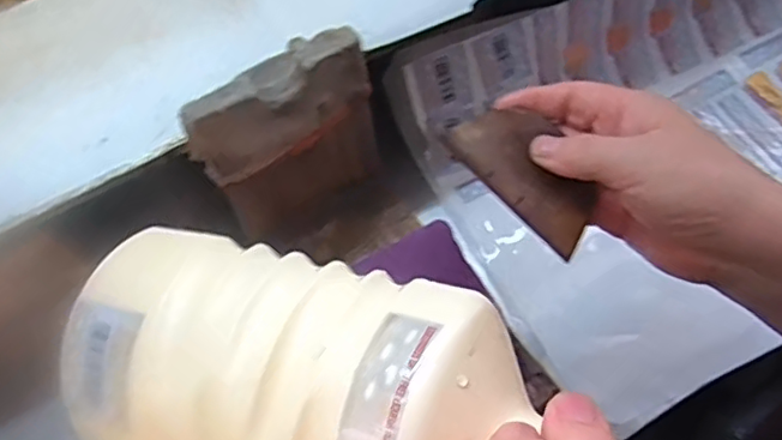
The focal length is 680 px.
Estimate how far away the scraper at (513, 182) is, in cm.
35.3
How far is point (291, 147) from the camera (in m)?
0.448
